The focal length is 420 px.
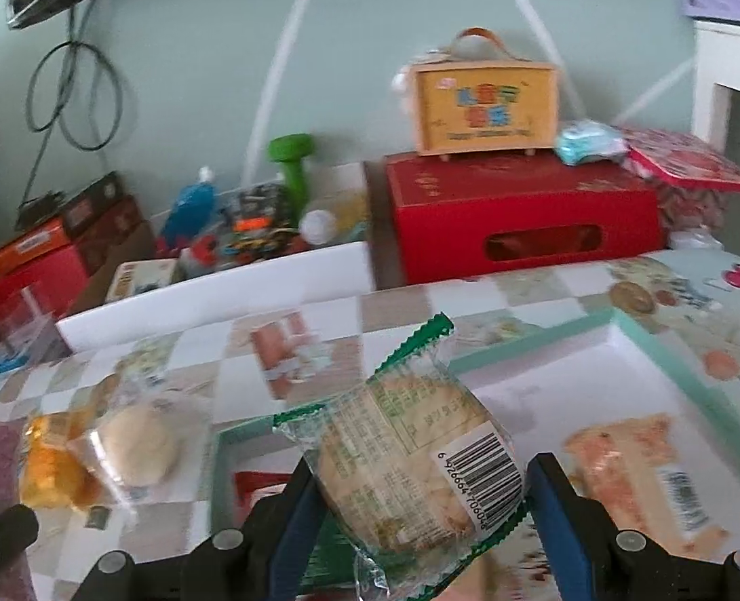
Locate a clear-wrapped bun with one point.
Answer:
[140,448]

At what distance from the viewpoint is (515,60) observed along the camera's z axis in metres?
0.521

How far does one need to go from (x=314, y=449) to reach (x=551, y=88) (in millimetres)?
575

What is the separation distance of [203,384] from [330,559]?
21.5 centimetres

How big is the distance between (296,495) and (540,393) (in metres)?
0.206

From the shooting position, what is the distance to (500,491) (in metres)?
0.091

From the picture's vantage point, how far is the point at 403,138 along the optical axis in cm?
63.4

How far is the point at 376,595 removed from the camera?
91mm

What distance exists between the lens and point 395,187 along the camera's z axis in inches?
19.53

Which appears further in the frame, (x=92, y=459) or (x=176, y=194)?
(x=176, y=194)

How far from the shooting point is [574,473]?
0.181 meters

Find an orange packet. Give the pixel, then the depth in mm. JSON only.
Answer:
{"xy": [641, 475], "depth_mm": 148}

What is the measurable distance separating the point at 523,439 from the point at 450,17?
23.52 inches

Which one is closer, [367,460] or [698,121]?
[367,460]

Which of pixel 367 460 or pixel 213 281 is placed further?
pixel 213 281

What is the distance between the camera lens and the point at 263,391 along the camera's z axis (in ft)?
1.005

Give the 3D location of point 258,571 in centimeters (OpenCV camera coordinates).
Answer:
(-2.3, 5.0, 6.5)

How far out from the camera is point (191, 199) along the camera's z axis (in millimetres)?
595

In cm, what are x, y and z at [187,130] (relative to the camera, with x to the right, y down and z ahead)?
(-31.0, -28.9, 61.4)
